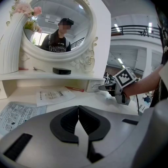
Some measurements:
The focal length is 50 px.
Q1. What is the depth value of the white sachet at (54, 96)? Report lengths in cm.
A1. 17.6cm

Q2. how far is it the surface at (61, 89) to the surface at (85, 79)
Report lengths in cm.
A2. 13.3cm

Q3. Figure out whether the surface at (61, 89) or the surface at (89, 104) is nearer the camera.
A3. the surface at (89, 104)

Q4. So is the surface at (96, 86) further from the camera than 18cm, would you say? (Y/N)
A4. Y

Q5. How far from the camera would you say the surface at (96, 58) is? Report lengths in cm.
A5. 42.3cm

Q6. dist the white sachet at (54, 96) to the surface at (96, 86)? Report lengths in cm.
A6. 24.1cm

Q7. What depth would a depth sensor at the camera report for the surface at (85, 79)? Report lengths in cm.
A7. 23.5cm

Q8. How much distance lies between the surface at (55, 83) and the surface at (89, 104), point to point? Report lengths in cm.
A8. 21.7cm

